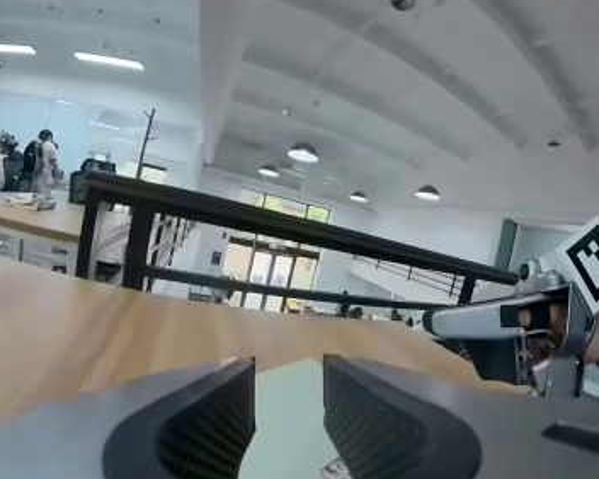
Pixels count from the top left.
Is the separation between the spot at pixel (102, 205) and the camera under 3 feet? yes
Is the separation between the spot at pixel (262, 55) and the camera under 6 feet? no
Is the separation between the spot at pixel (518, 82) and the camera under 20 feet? yes
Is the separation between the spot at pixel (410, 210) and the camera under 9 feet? no
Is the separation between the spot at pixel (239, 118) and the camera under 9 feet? no
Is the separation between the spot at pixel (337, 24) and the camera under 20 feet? yes
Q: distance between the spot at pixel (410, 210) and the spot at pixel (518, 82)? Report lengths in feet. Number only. 14.7
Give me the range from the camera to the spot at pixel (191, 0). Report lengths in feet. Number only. 8.4
